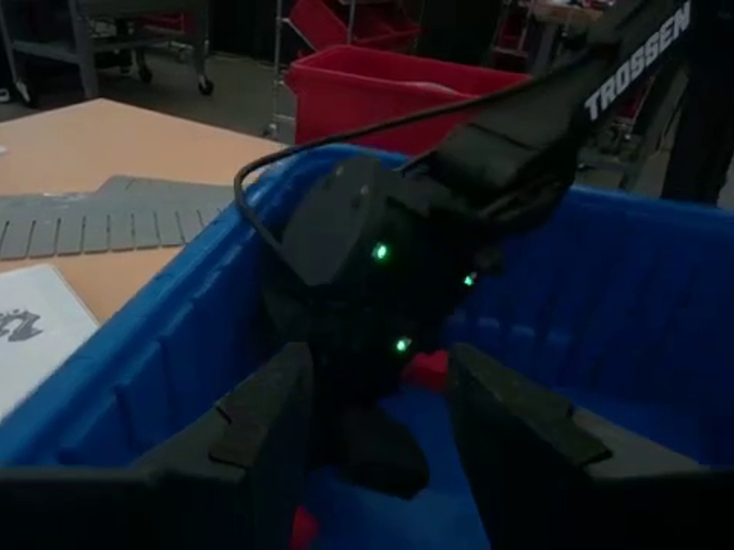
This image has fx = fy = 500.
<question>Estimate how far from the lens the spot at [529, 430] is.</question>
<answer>About 71 mm from the camera.</answer>
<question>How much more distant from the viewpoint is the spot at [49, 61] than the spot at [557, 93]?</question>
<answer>Depth difference is 2922 mm.</answer>
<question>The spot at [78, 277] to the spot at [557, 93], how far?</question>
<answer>Around 537 mm.</answer>
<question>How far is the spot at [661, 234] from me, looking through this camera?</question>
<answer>The camera is 358 mm from the spot at [661, 234].</answer>
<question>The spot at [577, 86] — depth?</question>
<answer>Its depth is about 314 mm.</answer>
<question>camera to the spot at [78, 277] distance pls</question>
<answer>It's 565 mm away.</answer>
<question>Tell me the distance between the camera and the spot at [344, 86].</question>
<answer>Depth: 1077 mm.</answer>
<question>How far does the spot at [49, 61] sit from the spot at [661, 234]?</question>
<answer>Looks like 4006 mm.</answer>
